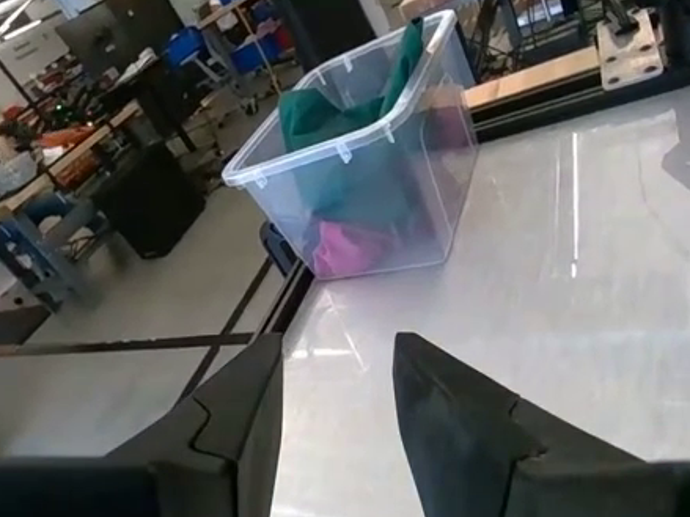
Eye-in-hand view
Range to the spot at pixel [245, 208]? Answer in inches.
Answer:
134 inches
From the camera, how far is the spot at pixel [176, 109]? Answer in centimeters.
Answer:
427 centimeters
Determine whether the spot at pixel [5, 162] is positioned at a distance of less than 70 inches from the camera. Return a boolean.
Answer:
false
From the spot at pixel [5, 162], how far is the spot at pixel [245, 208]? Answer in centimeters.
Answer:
157 centimeters
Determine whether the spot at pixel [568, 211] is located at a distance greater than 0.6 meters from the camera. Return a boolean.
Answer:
false
